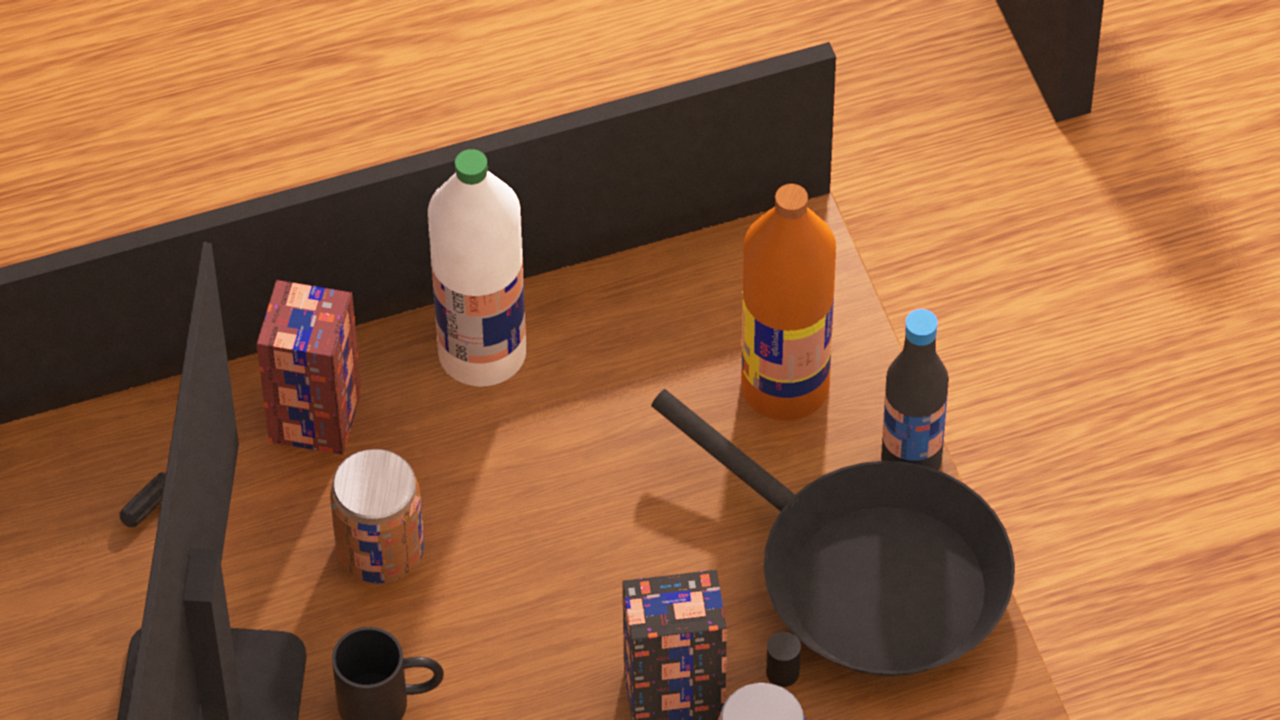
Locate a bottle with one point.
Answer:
(477, 274)

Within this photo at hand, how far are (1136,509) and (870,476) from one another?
1.12 metres

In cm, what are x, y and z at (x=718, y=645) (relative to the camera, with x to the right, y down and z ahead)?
(7.2, 26.3, 437.6)

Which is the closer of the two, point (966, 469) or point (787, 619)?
point (787, 619)

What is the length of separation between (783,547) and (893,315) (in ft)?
4.22

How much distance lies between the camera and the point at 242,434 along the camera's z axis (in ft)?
15.34

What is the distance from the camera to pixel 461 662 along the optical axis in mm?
4525

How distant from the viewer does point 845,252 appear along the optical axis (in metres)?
4.79

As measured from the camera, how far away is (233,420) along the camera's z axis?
14.801 ft

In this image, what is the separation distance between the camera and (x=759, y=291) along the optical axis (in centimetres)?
451.7

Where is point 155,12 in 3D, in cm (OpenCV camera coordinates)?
(-62.2, -44.6, 609.7)

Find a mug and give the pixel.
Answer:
(376, 675)

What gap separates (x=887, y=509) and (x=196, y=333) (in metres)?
0.76

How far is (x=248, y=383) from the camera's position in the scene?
185.39 inches

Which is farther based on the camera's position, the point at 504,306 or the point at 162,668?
the point at 504,306

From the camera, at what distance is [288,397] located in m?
4.59

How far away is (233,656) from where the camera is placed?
14.469 feet

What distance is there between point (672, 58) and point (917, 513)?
154.9 cm

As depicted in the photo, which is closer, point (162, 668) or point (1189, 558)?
point (162, 668)
